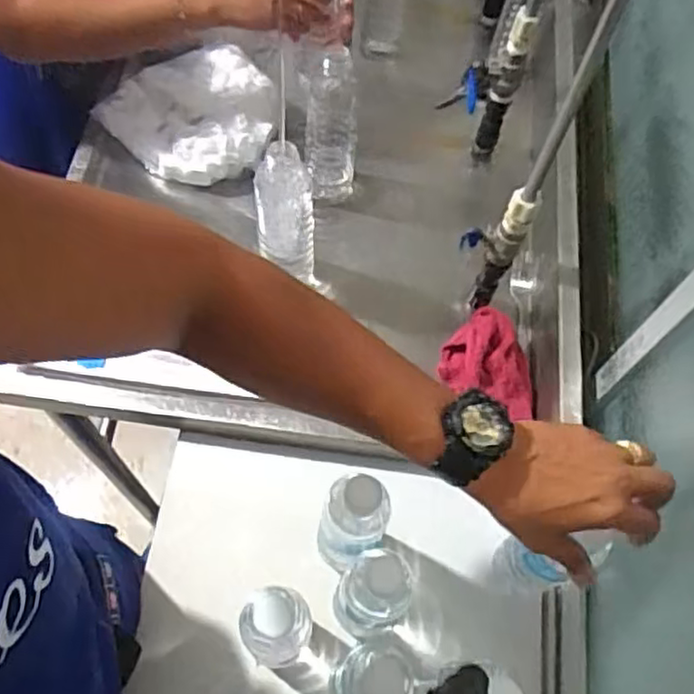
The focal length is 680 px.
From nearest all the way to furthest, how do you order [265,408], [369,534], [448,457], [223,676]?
[448,457]
[369,534]
[223,676]
[265,408]

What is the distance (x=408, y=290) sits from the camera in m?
0.826

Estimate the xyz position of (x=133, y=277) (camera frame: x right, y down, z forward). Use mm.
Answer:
(-117, -38, 370)

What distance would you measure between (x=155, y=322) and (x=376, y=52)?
0.719m

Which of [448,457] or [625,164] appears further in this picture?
[625,164]

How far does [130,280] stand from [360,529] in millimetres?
321

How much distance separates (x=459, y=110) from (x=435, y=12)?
0.221 meters

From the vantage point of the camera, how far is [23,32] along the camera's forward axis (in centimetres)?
71.4

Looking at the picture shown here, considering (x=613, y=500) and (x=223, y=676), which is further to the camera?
(x=223, y=676)

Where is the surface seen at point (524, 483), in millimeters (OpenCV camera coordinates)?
(124, 96, 483)

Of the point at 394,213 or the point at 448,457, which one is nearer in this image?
the point at 448,457

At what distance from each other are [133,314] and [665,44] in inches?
29.32

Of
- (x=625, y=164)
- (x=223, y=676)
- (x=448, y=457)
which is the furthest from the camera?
(x=625, y=164)

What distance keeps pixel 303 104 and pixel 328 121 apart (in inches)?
4.98

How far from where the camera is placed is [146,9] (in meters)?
0.733

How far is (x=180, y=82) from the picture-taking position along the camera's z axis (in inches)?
34.04

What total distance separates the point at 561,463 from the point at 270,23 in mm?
549

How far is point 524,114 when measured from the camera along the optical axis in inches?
38.05

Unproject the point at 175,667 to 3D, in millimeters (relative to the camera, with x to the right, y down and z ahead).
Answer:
(-169, 314, 649)

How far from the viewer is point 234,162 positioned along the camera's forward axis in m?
0.828

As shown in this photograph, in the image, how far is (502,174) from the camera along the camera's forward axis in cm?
95.3

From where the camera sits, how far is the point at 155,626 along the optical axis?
2.184 feet

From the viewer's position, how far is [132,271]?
1.212ft
